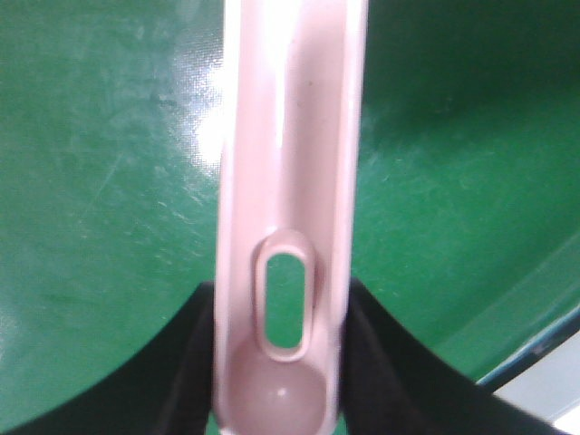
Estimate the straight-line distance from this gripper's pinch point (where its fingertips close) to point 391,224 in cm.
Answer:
10.9

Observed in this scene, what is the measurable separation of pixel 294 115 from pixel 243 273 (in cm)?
4.2

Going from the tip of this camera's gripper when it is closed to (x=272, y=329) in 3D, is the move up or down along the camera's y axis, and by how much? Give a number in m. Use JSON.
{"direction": "down", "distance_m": 0.038}

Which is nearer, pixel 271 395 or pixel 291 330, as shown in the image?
pixel 271 395

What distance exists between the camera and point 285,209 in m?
0.120

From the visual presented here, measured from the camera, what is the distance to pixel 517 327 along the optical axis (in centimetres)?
22.6

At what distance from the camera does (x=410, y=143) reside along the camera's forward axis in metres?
0.195

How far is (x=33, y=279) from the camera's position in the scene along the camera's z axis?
10.74 inches

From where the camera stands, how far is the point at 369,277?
22.9cm

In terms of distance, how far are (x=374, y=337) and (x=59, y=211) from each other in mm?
212

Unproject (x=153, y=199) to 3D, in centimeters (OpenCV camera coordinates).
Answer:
(-6.5, 0.1, 23.2)

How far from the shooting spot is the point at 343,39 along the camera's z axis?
0.099 metres

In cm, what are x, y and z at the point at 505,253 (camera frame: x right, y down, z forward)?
(10.5, 2.6, 21.0)

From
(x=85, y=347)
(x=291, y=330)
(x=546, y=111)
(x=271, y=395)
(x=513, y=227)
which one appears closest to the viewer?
(x=271, y=395)

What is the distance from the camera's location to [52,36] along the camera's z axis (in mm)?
203

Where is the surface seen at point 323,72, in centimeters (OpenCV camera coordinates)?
(1.0, -2.9, 10.5)

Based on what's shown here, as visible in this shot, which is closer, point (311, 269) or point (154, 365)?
point (154, 365)

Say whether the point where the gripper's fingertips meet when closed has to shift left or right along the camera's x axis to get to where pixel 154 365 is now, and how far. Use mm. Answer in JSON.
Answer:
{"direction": "left", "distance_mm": 22}

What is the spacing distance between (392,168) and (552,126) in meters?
0.064

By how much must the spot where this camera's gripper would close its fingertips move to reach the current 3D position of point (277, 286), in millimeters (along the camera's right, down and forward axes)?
(-1, 17, 114)

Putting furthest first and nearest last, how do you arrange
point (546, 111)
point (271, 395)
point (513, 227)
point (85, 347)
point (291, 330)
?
1. point (85, 347)
2. point (291, 330)
3. point (513, 227)
4. point (546, 111)
5. point (271, 395)

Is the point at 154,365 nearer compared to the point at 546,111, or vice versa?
the point at 154,365

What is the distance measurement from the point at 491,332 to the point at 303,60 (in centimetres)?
18.8

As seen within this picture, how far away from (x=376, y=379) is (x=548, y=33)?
0.156 meters

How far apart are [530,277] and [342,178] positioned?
0.528ft

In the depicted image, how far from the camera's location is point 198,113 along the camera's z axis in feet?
0.673

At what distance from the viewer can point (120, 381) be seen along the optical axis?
7.6 centimetres
